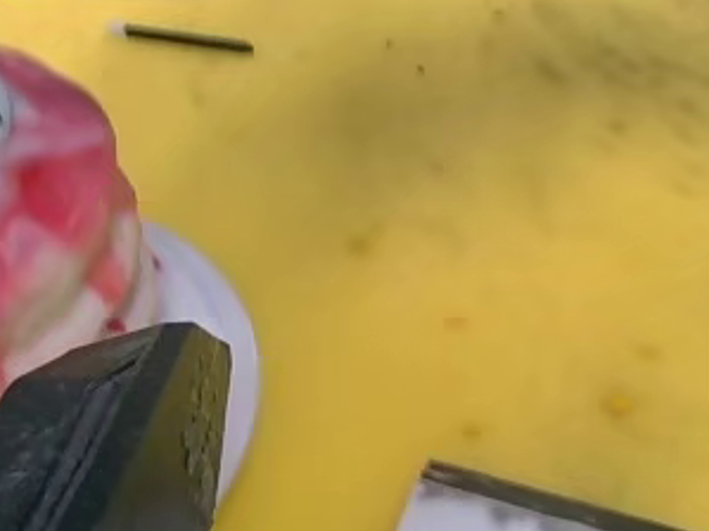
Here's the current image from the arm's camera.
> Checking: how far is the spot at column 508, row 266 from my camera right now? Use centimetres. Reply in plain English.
The spot at column 508, row 266 sits 24.0cm from the camera.
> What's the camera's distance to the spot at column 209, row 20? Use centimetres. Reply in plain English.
The spot at column 209, row 20 has a depth from the camera of 32.5cm.
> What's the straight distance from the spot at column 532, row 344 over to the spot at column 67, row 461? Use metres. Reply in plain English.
Going straight from the spot at column 532, row 344 to the spot at column 67, row 461 covers 0.165m.
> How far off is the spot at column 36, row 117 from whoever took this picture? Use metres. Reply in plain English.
The spot at column 36, row 117 sits 0.167m from the camera.
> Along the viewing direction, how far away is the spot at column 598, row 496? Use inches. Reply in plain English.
Measured from the camera, the spot at column 598, row 496 is 7.5in away.
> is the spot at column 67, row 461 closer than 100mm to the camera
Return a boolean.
true
